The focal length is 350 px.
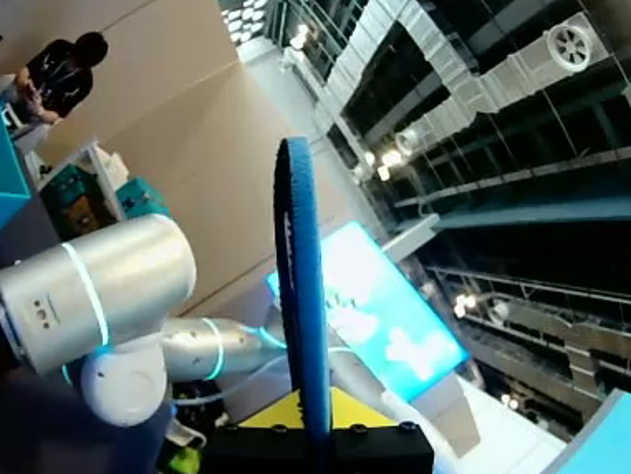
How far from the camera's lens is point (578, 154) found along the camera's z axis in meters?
3.73

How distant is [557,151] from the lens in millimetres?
4076

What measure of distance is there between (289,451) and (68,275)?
0.24 meters

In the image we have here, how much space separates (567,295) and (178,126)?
6353mm

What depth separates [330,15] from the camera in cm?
572.1

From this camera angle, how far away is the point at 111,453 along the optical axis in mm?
533

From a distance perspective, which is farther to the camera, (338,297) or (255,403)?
(255,403)

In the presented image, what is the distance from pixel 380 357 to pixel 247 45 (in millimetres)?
8263

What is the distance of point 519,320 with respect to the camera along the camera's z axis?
6275 millimetres

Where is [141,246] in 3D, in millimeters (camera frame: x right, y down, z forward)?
(-152, 6, 281)

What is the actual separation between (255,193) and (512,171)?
4674 mm

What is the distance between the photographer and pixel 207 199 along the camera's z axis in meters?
2.29

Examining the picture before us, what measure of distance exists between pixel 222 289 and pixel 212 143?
1022 mm

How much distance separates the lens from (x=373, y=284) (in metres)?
1.85

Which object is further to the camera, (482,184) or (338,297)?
(482,184)

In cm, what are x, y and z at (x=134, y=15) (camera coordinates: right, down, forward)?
(-120.2, -148.5, 176.4)

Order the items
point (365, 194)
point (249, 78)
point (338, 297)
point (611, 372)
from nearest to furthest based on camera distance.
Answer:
point (338, 297) → point (249, 78) → point (611, 372) → point (365, 194)

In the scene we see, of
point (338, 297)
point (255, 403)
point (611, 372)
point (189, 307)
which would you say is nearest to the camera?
point (338, 297)

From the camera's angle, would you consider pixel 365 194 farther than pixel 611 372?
Yes

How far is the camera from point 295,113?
806.7cm

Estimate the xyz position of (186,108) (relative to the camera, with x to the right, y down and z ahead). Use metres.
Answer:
(-0.964, -0.965, 2.376)

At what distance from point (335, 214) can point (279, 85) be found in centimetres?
661.1

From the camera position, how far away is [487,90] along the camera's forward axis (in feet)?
12.50
